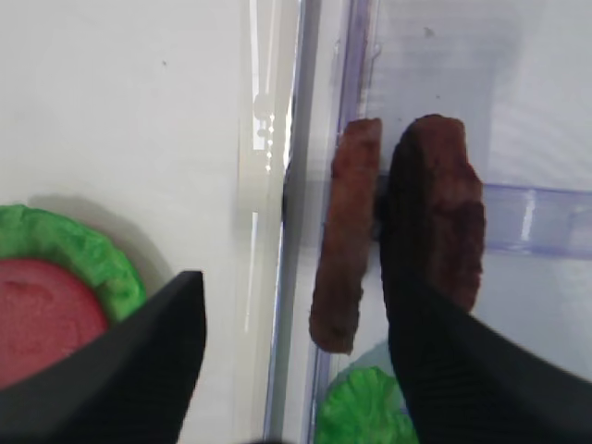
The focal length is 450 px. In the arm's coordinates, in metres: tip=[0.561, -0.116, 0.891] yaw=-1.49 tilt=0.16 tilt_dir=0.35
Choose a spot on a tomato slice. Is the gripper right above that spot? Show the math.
Tomato slice: at (52, 314)
Spot straight below the gripper: (305, 210)
Error right in the picture ≈ -0.112 m
Error up in the picture ≈ -0.041 m
Picture right, in the arm's axes = (cos(yaw), sin(yaw)) = (cos(-1.49), sin(-1.49)) = (0.081, -0.997)
Picture up, in the arm's axes = (-sin(yaw), cos(yaw)) = (0.997, 0.081)
Move = error right × picture right + error up × picture up = -0.112 × (0.081, -0.997) + (-0.041) × (0.997, 0.081) = (-0.050, 0.108) m
New position = tip + move = (0.561, -0.116) + (-0.050, 0.108) = (0.511, -0.008) m
Distance to move = √((-0.050)² + 0.108²) = 0.119 m
Lined up (within 0.02 m)? 0.119 ≥ 0.02, so no
